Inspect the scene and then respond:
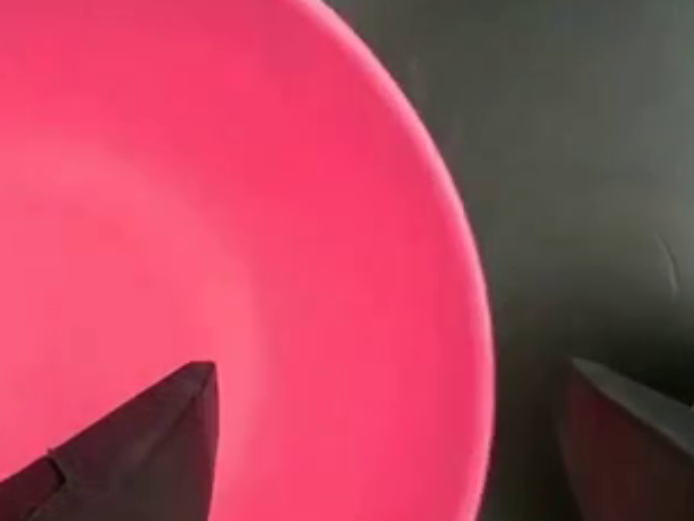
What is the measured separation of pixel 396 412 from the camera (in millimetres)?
131

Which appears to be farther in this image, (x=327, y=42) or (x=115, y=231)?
(x=115, y=231)

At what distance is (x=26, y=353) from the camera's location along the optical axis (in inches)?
6.05

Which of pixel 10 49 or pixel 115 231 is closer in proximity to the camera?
pixel 10 49

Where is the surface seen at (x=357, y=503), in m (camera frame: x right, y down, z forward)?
(0.002, 0.043, 0.131)

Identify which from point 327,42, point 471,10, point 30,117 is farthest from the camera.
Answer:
point 471,10

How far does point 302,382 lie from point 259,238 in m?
0.03

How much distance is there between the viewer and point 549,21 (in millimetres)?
208

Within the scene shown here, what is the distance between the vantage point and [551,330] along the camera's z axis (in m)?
0.21

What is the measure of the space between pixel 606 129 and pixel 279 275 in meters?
0.12

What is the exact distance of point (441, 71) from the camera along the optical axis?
19.9 cm

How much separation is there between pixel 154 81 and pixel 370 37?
0.07 m

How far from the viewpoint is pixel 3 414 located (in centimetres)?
15.2

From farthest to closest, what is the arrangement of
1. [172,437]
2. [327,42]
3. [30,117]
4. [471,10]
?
[471,10] > [30,117] > [327,42] > [172,437]

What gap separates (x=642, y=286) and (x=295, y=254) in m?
0.12

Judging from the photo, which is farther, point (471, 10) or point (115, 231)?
point (471, 10)

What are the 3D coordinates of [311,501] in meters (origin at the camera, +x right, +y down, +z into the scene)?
(-0.007, 0.045, 0.138)

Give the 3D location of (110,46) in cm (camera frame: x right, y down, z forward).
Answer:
(-4.3, -3.8, 13.1)

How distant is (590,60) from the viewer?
21.3 cm

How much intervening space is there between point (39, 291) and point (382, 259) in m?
0.07

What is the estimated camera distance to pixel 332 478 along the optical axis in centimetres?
13.7

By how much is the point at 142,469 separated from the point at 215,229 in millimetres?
90

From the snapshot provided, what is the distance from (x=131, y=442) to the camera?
7.6cm
